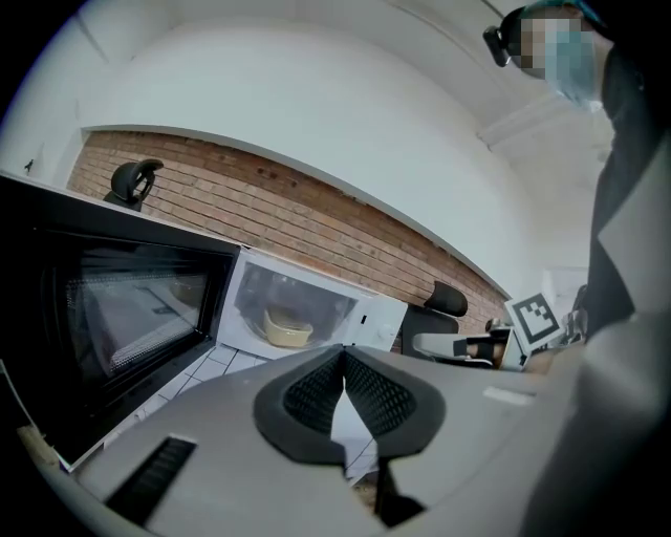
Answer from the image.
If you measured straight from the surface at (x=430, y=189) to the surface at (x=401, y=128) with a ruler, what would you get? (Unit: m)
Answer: 0.419 meters
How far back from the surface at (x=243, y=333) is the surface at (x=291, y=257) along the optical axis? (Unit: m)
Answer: 0.436 meters
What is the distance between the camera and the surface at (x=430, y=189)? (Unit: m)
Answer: 0.796 meters
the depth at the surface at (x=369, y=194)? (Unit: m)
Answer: 0.714 meters
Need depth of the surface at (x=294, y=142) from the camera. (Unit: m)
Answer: 0.610 meters
